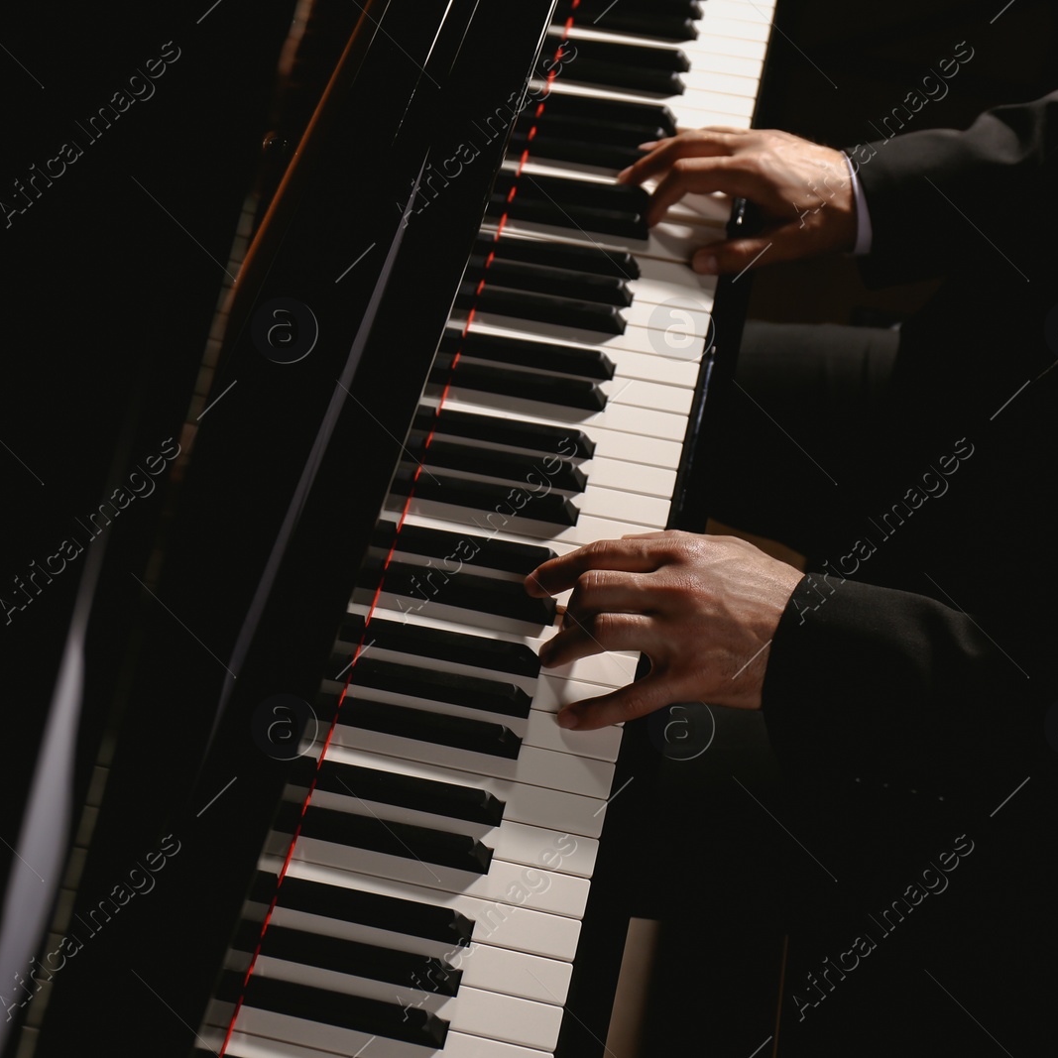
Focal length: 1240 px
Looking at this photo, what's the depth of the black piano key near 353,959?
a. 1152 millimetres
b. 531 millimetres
b.
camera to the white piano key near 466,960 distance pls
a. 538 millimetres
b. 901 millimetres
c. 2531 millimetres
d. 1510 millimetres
a.
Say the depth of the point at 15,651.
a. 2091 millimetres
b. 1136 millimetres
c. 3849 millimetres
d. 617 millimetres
d.
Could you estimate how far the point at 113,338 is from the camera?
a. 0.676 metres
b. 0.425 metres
a.
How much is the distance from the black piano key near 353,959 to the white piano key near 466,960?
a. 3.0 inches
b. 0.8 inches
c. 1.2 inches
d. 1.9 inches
d.
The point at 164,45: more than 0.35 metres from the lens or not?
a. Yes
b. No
a.
